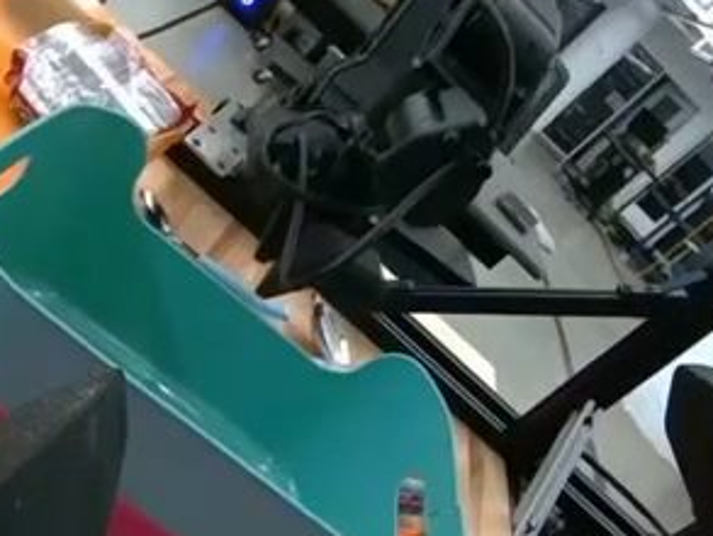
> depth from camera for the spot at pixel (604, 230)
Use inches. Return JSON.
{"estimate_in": 198.1}
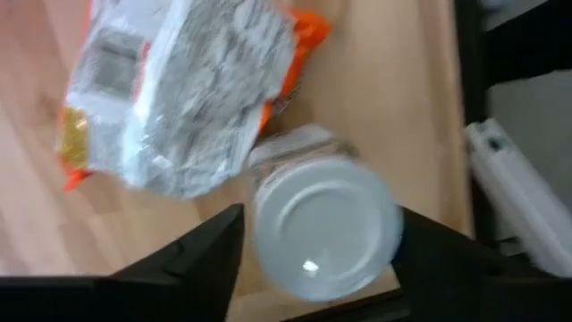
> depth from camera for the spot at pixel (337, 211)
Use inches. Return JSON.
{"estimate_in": 3.1}
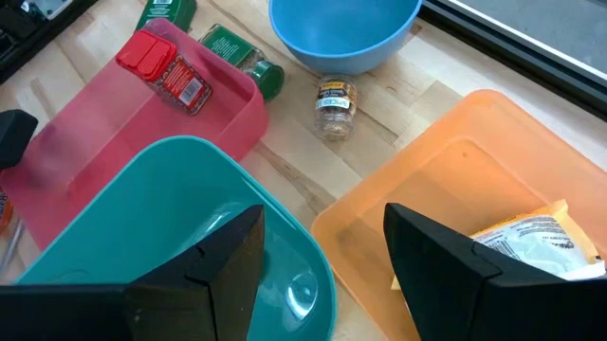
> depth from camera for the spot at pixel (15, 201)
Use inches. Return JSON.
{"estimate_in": 12.6}
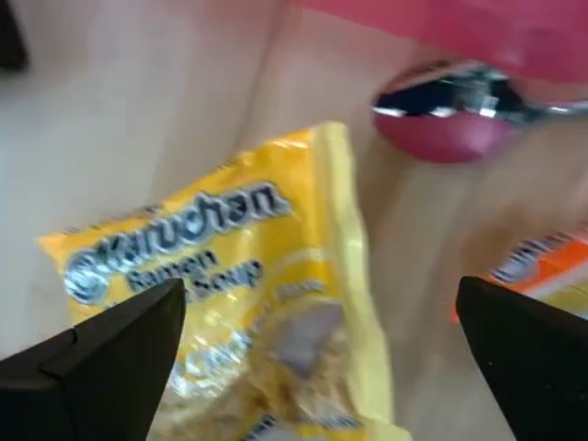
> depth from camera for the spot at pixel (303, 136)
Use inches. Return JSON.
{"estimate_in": 5.5}
